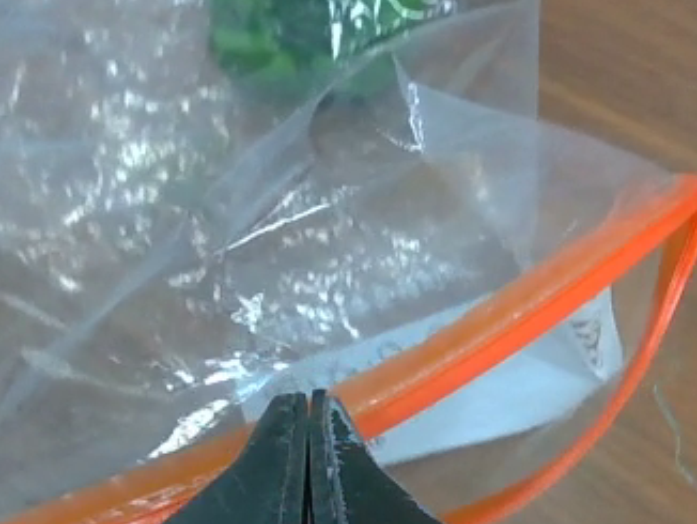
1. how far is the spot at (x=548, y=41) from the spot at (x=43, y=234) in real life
18.4 cm
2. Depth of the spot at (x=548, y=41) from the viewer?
30.1 cm
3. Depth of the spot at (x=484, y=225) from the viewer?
26.8 cm
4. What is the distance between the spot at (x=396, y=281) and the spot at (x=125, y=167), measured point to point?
9.6 cm
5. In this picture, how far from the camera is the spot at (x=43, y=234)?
26.7 cm
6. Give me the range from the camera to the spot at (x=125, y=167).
27.4 cm
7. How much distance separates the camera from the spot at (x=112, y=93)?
28.4 cm
